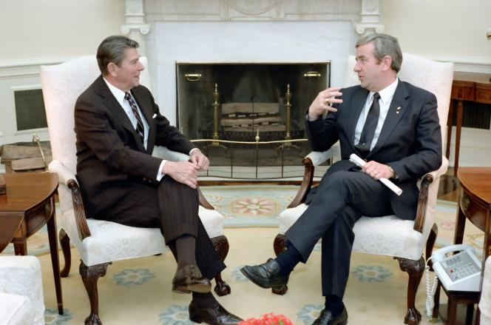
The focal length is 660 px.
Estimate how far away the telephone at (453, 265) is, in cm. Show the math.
Edge pixels: (432, 266), (481, 266)
Actual size across the view ≈ 20.5 cm
Apparent size = 481 - 432 = 49 px
Depth = focal length × actual size / apparent size = 660 × 20.5 / 49 = 276.1 cm
